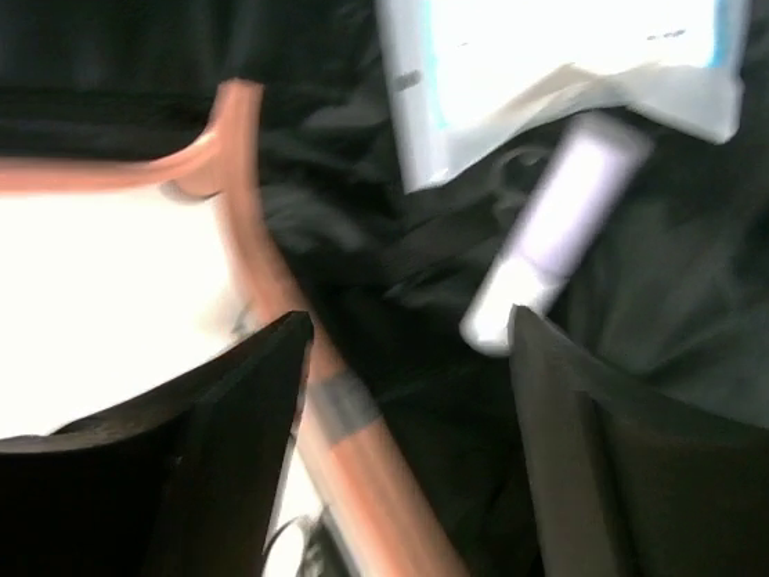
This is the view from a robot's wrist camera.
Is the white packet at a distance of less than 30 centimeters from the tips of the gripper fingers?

yes

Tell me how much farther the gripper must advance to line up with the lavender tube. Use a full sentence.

The axial distance from the jaws to the lavender tube is 7.8 centimeters.

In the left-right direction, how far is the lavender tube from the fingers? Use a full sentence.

The lateral offset of the lavender tube from the gripper fingertips is 6.2 centimeters right.

